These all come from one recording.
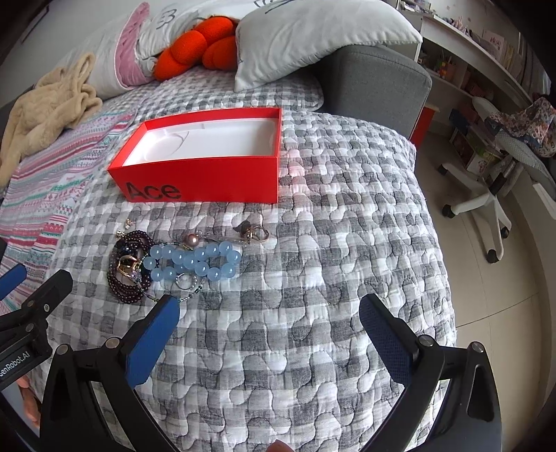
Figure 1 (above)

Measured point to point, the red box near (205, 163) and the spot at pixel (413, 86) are 38.3 cm apart.
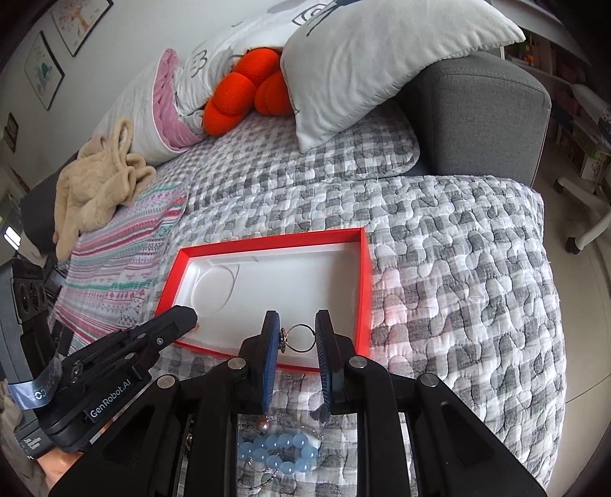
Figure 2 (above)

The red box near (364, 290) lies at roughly 13.3 cm from the camera.
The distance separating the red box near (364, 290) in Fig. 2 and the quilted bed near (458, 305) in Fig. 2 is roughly 8.8 cm.
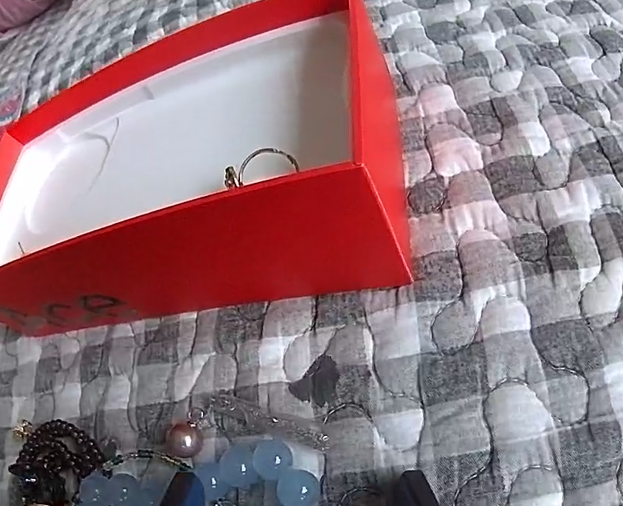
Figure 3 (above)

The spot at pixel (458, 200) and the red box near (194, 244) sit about 8.6 cm from each other.
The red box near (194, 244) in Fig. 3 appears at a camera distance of 12.7 cm.
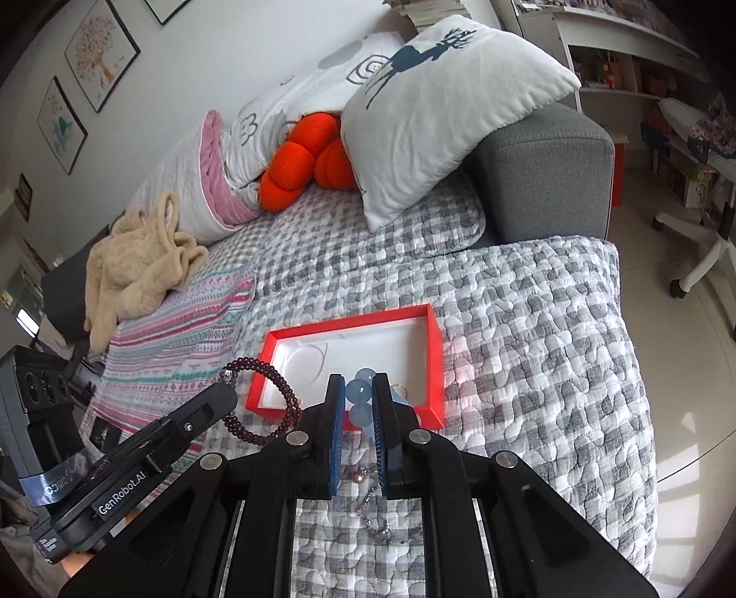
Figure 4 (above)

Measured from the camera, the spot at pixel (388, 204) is 41.7 cm away.
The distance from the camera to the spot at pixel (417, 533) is 16.5 cm.
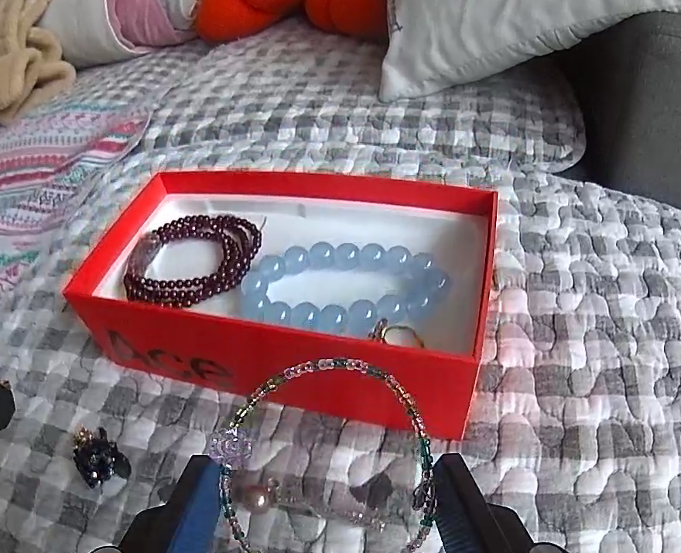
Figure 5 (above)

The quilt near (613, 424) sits 17.5 cm from the camera.
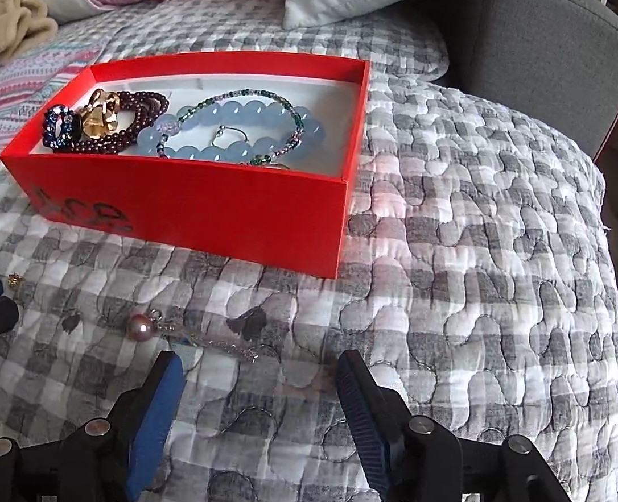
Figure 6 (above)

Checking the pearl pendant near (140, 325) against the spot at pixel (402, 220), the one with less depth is the pearl pendant near (140, 325).
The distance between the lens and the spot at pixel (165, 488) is 9.6 cm.
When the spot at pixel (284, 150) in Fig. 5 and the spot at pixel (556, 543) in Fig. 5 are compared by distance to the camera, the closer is the spot at pixel (556, 543) in Fig. 5.
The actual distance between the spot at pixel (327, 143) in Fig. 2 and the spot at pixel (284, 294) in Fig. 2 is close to 29.2 cm.
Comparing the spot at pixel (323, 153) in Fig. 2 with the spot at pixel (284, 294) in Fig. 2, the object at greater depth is the spot at pixel (323, 153) in Fig. 2.
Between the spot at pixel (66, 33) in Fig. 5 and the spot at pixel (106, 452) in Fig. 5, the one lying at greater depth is the spot at pixel (66, 33) in Fig. 5.
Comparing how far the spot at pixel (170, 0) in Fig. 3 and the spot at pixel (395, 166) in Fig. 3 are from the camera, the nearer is the spot at pixel (395, 166) in Fig. 3.
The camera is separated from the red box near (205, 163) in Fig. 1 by 16.5 cm.
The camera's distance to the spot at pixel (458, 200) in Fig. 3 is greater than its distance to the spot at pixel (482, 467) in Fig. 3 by 4.4 cm.
